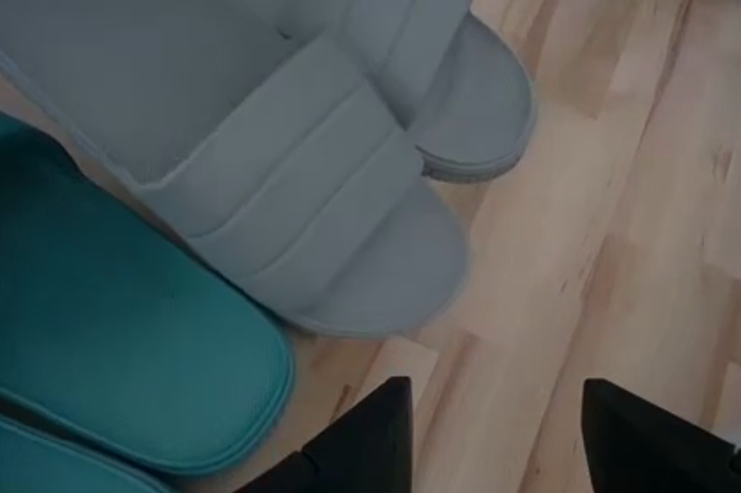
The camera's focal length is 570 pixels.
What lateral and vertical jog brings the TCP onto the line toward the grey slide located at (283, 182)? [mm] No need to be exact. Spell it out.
Seventy-five millimetres to the left, twenty-six millimetres up.
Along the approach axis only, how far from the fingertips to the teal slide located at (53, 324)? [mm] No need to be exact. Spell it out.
One hundred sixteen millimetres.
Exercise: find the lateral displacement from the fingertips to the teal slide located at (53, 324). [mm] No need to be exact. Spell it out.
One hundred sixty-nine millimetres to the left.
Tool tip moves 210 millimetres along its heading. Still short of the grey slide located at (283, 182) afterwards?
No.
